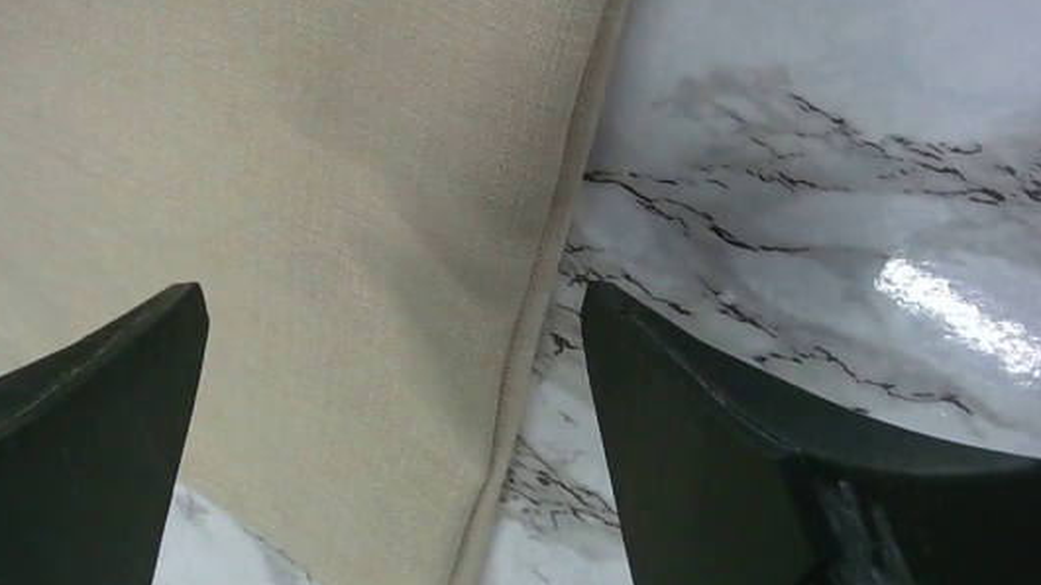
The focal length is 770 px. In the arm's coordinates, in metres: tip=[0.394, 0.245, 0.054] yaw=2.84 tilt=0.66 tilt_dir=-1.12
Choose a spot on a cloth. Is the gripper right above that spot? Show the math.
Cloth: pixel (230, 8)
Spot straight below the gripper: (459, 237)
Gap right in the image: about -0.059 m
Gap up in the image: about 0.046 m
Image right, in the arm's axes = (cos(yaw), sin(yaw)) = (cos(2.84), sin(2.84)) = (-0.955, 0.297)
Image up, in the arm's axes = (-sin(yaw), cos(yaw)) = (-0.297, -0.955)
Move = gap right * image right + gap up * image up = -0.059 * (-0.955, 0.297) + 0.046 * (-0.297, -0.955) = (0.043, -0.061) m
Goal = tip + move = (0.394, 0.245) + (0.043, -0.061) = (0.437, 0.184) m
Distance to move = sqrt(0.043^2 + (-0.061)^2) = 0.075 m
Lined up (within 0.02 m)? 0.075 >= 0.02, so no
